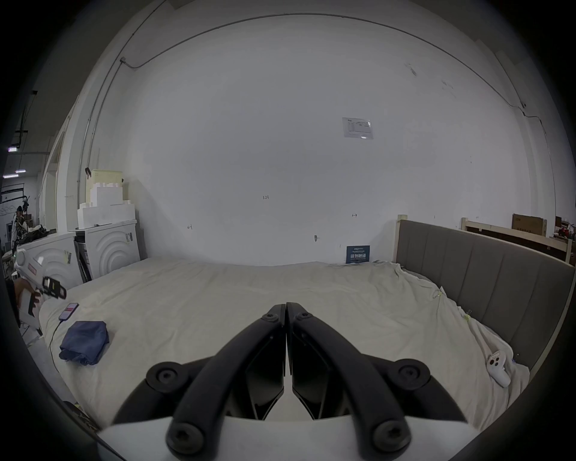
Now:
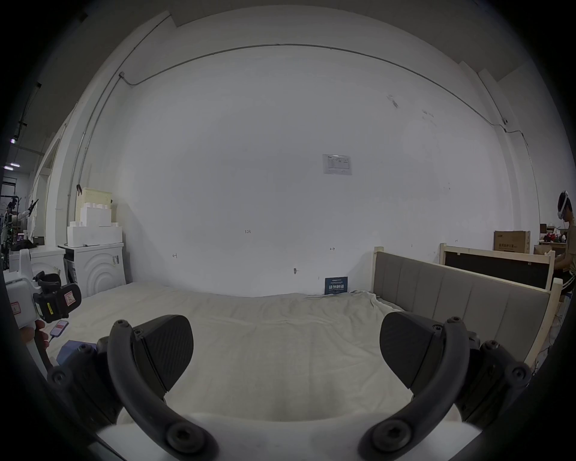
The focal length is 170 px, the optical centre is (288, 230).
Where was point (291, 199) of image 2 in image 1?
[311, 162]
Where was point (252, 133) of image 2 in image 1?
[266, 98]
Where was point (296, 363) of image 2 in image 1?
hidden
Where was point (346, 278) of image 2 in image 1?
[368, 247]
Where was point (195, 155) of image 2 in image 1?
[207, 123]
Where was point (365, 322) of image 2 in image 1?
[392, 291]
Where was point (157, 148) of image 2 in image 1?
[167, 122]
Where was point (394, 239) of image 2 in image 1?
[417, 209]
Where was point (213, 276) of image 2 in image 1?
[230, 246]
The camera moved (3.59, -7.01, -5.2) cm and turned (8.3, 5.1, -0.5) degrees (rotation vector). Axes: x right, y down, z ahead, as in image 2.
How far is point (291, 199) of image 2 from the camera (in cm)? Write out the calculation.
Match in image 1: (311, 162)
Lens distortion: small
Corrected for the turn = (311, 162) rotated by (-8.3, -5.1, 0.5) degrees = (295, 190)
Shift in y = 190 − 199 = -9 px, too small to triangulate
Depth ≈ 119.9 cm
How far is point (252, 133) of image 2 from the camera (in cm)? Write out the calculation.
Match in image 1: (266, 98)
Lens distortion: too large to triangulate
Depth ≈ 118.5 cm
